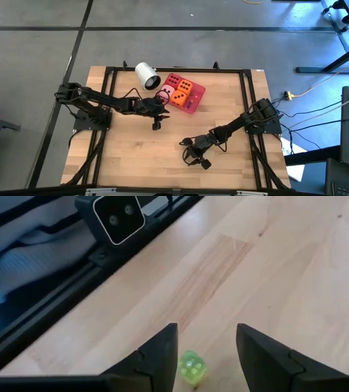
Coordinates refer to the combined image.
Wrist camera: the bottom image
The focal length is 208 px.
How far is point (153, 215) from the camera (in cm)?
22.0
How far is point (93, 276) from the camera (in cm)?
18.9
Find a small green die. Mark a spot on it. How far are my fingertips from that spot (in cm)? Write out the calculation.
Where the fingertips would meet: pixel (210, 333), depth: about 10.9 cm
Small green die: pixel (191, 368), depth: about 12.2 cm
Forward = object depth - fingertip depth = 12.2 - 10.9 = 1.3 cm
Right of the fingertips: about -1.0 cm
Down from the fingertips: about 2.3 cm
Distance = sqrt(forward^2 + right^2 + down^2) = sqrt(1.3^2 + (-1.0)^2 + 2.3^2) = 2.8 cm
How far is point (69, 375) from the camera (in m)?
0.14
